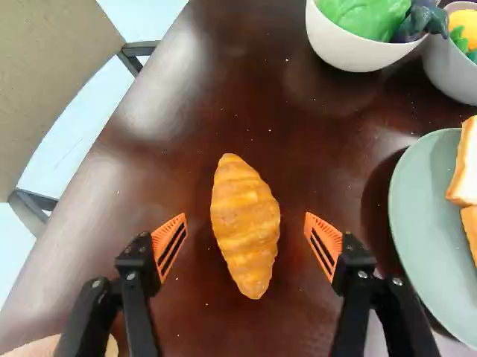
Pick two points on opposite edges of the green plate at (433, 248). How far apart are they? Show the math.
Physical size: about 20.1 cm
Edges: (420, 138), (442, 324)
Size in pixels = sqrt((442 - 420)^2 + (324 - 138)^2) = 187 px
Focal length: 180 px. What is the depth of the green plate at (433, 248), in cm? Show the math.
Depth = focal length * physical size / size in pixels = 180 * 20.1 / 187 = 19.3 cm
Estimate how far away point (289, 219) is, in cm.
20.0
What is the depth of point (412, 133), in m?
0.24
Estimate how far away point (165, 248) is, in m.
0.14
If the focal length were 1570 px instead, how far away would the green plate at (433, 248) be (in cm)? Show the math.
Depth = focal length * physical size / size in pixels = 1570 * 20.1 / 187 = 168.8 cm
